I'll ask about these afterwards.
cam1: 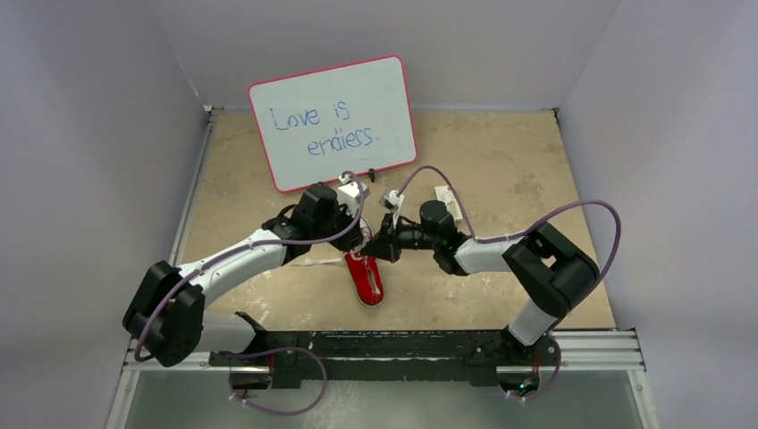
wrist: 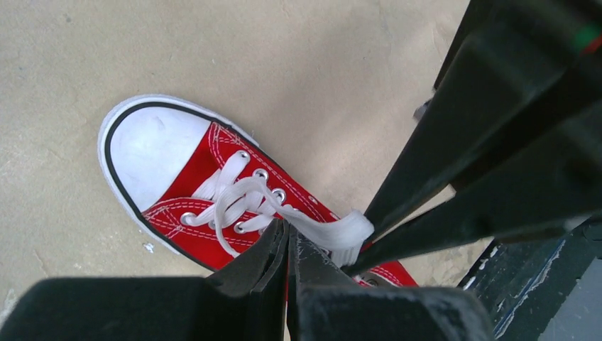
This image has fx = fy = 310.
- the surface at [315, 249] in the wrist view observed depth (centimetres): 10
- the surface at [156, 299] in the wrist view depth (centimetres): 3
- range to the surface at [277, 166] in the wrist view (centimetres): 19
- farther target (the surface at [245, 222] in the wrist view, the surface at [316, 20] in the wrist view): surface at [316, 20] in the wrist view
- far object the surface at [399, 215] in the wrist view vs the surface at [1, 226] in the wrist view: surface at [1, 226] in the wrist view
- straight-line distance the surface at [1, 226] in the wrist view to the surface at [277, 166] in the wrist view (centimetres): 17
